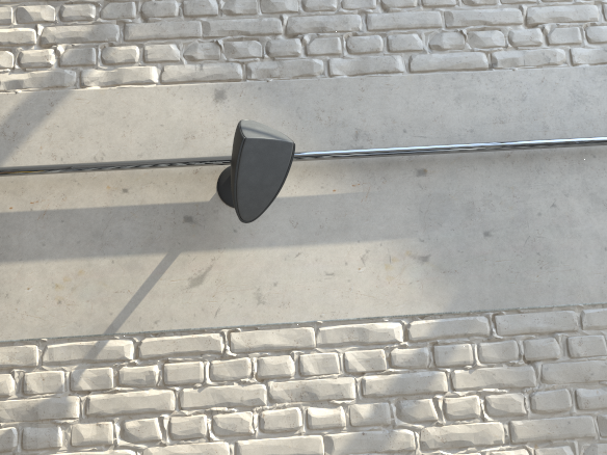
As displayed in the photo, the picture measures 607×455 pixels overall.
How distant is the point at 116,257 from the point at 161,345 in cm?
30

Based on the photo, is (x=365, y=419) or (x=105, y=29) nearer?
(x=365, y=419)

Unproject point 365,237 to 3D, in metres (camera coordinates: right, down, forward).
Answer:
(0.19, 0.03, 2.88)

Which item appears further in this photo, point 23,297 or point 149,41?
point 149,41

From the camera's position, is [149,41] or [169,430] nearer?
[169,430]

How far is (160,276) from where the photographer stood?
2.82m

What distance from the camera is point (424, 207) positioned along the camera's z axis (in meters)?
2.91

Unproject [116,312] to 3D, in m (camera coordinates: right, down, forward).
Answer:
(-0.56, 0.25, 2.79)

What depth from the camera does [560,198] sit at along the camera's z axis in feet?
9.67

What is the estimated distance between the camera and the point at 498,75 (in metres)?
3.02

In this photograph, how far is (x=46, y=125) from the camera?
288 centimetres

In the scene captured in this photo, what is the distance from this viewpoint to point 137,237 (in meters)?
2.83

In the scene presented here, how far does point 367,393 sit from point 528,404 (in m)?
0.48

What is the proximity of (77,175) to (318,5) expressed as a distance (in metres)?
0.97

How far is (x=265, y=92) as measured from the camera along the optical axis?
2.95 m

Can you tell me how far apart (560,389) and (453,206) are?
0.63 meters

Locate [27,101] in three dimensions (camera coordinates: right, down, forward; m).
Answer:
(-0.88, -0.40, 2.89)

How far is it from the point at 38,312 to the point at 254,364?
66 centimetres

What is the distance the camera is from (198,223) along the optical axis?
9.36 feet

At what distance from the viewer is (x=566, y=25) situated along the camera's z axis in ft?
10.1

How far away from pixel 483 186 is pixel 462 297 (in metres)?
0.36
